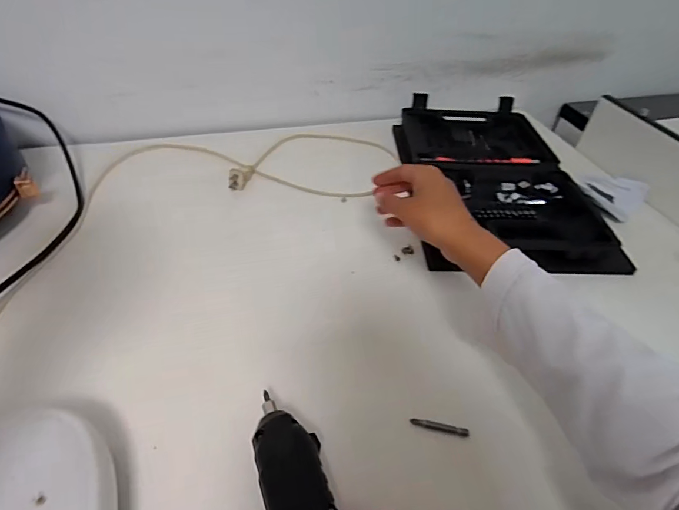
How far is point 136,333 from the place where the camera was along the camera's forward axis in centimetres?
40.1

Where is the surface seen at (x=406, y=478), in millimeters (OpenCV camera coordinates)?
(52, 172, 328)

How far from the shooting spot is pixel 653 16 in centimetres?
93.9

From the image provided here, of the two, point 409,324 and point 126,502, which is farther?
point 409,324

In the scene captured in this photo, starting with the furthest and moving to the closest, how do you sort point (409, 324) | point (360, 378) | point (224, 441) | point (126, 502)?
point (409, 324), point (360, 378), point (224, 441), point (126, 502)

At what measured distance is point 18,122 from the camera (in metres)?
0.546

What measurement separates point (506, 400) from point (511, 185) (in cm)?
31.5

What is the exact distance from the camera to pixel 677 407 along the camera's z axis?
0.773ft

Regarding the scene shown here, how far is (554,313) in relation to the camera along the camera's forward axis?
289mm

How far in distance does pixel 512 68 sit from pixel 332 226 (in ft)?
1.610

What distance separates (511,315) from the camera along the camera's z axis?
0.320m

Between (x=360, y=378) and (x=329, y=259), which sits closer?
(x=360, y=378)

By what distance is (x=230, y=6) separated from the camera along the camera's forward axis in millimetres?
666

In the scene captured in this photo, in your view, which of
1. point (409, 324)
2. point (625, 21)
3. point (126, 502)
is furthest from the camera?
point (625, 21)

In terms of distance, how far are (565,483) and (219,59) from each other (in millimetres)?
714

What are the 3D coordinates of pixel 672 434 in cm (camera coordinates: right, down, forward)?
(18.3, 9.9, 23.4)

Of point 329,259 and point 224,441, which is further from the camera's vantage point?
point 329,259

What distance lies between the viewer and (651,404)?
244 millimetres

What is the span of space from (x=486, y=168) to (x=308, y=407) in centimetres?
41.6

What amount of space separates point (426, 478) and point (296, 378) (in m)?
0.131

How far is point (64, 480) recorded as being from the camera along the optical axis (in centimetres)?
26.5

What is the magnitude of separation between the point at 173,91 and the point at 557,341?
65.1cm

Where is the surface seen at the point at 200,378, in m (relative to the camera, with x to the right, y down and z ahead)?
(-0.121, 0.107, 0.371)
